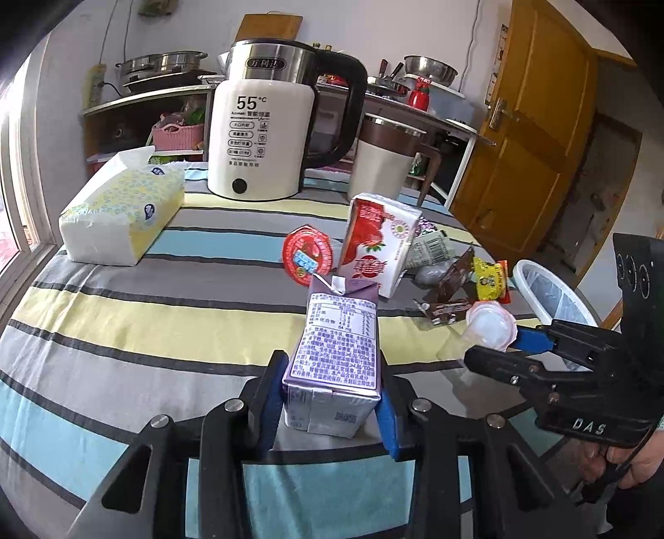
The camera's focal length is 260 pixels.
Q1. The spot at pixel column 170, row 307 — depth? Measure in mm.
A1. 158

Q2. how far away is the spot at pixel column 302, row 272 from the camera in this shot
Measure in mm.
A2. 202

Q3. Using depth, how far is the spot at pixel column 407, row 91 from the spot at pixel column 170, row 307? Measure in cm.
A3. 109

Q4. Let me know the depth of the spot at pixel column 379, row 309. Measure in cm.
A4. 20

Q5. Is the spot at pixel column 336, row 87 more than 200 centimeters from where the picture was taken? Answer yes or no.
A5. no

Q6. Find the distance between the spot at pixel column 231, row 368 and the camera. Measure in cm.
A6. 14

